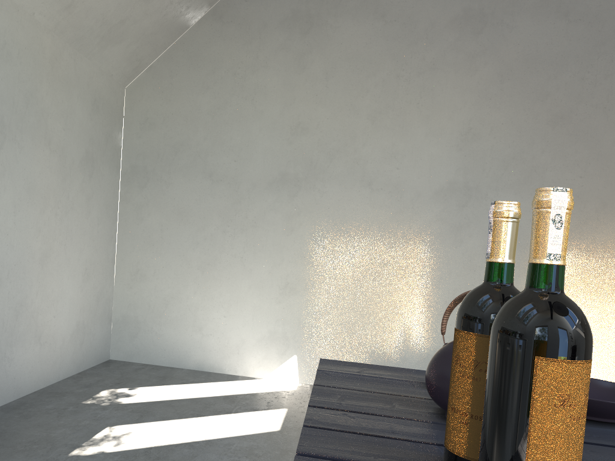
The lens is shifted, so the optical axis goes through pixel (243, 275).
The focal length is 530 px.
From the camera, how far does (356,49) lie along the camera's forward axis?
4.13 m

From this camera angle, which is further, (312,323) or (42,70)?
(312,323)

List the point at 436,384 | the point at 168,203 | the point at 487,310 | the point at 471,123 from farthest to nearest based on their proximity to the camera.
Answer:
the point at 168,203, the point at 471,123, the point at 436,384, the point at 487,310

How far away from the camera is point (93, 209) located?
411 centimetres

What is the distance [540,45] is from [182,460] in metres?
3.85

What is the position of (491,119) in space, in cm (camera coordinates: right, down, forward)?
(189, -117, 396)

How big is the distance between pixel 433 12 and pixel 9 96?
10.3 ft

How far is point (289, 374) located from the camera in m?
4.32

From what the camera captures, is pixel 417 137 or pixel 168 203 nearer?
pixel 417 137

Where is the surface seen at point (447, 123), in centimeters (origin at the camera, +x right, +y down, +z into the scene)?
(158, -116, 402)

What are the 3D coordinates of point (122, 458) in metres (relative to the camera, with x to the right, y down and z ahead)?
(-0.59, 0.89, 2.54)

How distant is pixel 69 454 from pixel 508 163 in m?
3.61

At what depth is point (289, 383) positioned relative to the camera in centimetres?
426

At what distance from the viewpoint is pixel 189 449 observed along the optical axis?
2727 mm

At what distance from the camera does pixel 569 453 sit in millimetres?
490

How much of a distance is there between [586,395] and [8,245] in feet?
10.3

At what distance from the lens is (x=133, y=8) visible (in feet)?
12.2

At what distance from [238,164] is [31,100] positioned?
5.55ft

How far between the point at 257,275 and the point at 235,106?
1.40 meters

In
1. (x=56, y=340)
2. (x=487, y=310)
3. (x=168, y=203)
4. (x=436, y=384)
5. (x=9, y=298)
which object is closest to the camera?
(x=487, y=310)

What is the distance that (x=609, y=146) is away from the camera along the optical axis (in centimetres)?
381

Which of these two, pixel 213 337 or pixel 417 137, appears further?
pixel 213 337

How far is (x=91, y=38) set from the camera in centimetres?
369
